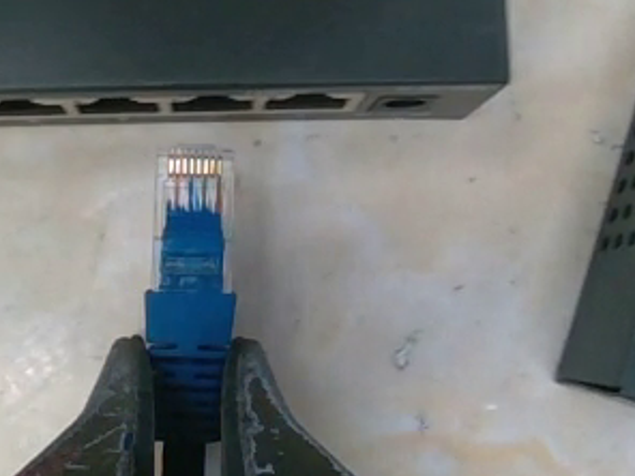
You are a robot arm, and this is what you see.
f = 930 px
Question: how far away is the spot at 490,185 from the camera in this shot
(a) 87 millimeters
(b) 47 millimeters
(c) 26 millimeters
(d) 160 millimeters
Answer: (d)

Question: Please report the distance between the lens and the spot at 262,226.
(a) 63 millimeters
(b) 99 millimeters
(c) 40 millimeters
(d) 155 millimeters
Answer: (d)

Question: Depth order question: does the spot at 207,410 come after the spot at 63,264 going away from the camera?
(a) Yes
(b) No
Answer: (b)

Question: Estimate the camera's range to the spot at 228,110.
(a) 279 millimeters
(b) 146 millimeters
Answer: (b)

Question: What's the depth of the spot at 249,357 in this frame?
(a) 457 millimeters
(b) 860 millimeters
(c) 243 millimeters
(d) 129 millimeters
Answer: (d)

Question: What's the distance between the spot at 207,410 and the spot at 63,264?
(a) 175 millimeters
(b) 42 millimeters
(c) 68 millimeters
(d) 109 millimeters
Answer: (b)

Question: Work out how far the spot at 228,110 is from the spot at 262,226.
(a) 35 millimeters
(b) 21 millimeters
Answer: (b)

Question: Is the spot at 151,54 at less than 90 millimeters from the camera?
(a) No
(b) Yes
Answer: (a)

